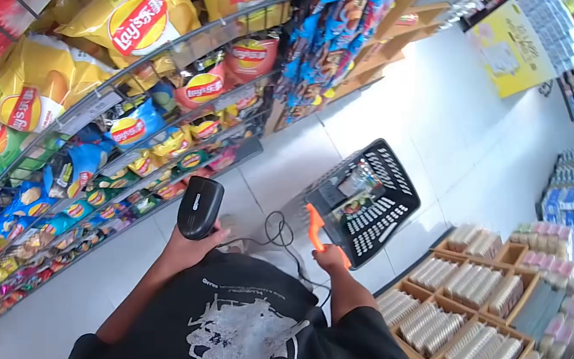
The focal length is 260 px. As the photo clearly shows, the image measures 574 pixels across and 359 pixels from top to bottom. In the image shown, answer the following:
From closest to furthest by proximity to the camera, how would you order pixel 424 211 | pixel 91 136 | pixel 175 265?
pixel 175 265 < pixel 91 136 < pixel 424 211

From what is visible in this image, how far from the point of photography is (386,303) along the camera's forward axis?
134.4 centimetres

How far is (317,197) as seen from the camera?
1477 millimetres

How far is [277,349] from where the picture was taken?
0.255 metres

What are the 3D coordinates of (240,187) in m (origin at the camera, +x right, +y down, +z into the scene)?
(-0.257, 0.046, 1.455)

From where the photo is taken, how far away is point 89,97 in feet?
0.841

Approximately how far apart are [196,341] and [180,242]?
20.4cm

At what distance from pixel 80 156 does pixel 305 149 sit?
1.283 m

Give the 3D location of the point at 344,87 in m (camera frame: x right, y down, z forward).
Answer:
(0.373, -0.575, 1.559)

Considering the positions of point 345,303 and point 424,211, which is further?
point 424,211

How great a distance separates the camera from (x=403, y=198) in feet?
3.970

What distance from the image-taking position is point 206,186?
399mm

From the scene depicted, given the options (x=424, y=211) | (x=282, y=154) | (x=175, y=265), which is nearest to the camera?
(x=175, y=265)

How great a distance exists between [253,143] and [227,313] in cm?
120.6

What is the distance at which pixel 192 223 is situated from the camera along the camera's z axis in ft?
1.269

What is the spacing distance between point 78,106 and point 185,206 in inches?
8.95

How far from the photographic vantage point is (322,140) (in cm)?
164.1

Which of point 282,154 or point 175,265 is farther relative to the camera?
point 282,154

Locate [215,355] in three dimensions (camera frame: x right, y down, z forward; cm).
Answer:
(-7.0, 18.9, 22.8)

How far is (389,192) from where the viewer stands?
140.5cm

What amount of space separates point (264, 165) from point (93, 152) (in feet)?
3.445

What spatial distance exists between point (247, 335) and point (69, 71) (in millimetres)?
415
